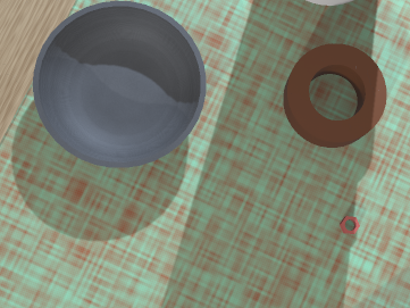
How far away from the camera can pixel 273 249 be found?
1.165ft

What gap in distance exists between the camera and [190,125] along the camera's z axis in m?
0.341

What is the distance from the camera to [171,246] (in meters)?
0.355

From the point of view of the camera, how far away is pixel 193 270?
35.3cm

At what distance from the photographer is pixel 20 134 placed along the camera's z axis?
1.198 ft

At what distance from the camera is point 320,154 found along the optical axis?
1.193 feet
